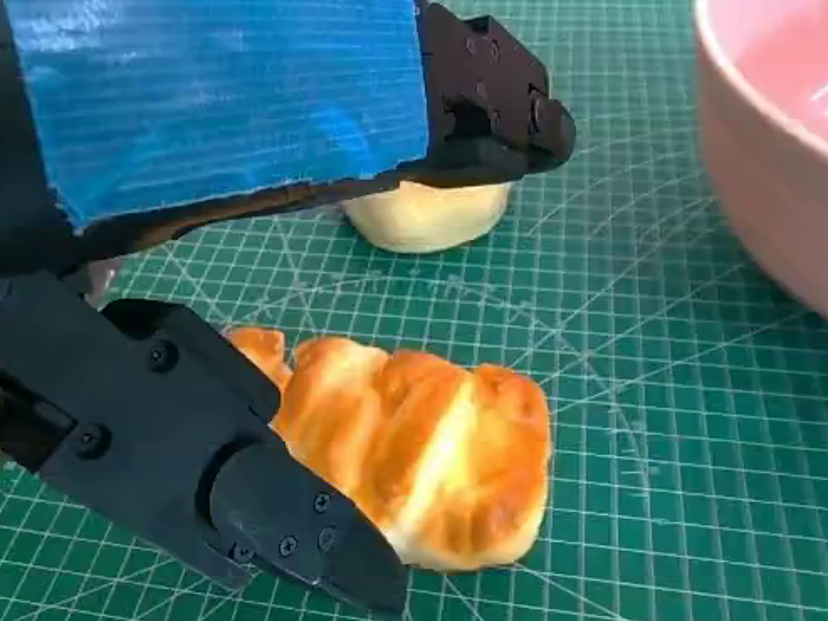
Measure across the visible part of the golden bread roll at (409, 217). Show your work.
True span: about 6.1 cm
Opposite edges: (348, 217), (501, 217)
Apparent span = 501 - 348 = 153 px
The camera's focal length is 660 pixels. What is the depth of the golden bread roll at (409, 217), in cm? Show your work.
Distance = focal length * true span / apparent span = 660 * 6.1 / 153 = 26.3 cm
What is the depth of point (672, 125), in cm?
32.1
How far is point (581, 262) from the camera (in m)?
0.264
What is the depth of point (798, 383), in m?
0.222
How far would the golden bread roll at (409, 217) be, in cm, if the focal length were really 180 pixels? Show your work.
Distance = focal length * true span / apparent span = 180 * 6.1 / 153 = 7.2 cm
